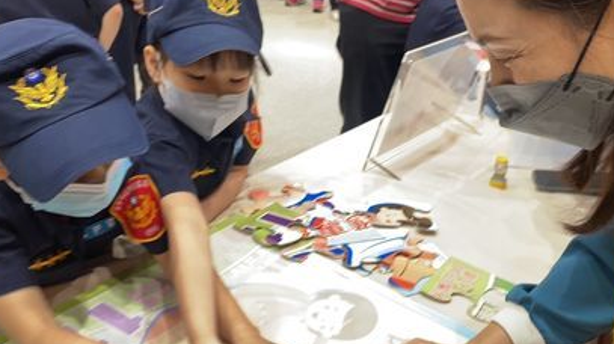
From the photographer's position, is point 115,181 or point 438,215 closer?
point 115,181

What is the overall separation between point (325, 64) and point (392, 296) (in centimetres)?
285

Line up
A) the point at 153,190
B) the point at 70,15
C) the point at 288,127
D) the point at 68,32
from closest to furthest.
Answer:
1. the point at 68,32
2. the point at 153,190
3. the point at 70,15
4. the point at 288,127

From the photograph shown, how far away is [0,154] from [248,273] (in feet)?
1.25

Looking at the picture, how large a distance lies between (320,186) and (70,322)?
508 mm

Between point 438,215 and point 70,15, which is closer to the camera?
point 438,215

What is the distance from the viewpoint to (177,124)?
1.14 metres

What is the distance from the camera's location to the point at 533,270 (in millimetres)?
1032

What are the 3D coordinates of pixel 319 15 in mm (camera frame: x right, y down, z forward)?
(84, -1065, 4558)

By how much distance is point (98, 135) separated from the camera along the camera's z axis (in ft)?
2.70

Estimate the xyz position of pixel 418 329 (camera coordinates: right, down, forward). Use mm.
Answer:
(152, 214, 900)

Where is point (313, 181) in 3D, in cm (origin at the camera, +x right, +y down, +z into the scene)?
(1, 2, 125)

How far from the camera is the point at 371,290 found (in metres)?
0.97

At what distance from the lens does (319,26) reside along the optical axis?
170 inches

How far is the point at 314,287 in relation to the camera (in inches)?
38.5

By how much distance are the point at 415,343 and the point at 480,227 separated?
38 cm

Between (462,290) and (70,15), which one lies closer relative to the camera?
(462,290)

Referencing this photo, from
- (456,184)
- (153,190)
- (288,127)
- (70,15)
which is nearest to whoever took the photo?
(153,190)

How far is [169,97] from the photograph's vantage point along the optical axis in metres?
1.13

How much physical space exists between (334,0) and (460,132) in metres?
3.21

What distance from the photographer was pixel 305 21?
4.42 meters

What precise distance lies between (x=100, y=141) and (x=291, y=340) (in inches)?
13.9

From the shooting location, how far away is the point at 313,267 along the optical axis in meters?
1.02
